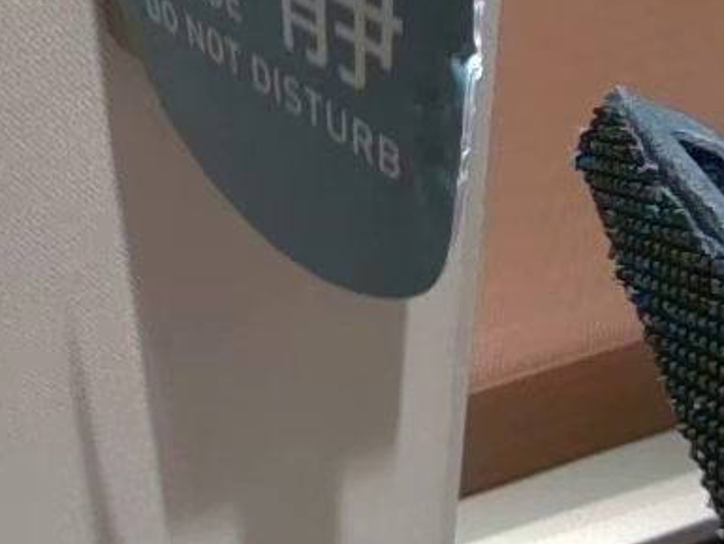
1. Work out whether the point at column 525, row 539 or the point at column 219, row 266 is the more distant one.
point at column 525, row 539
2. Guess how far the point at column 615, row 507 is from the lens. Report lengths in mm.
708
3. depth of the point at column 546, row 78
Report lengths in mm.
857
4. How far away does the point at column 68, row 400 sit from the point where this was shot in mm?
327
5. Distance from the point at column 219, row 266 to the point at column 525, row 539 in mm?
406
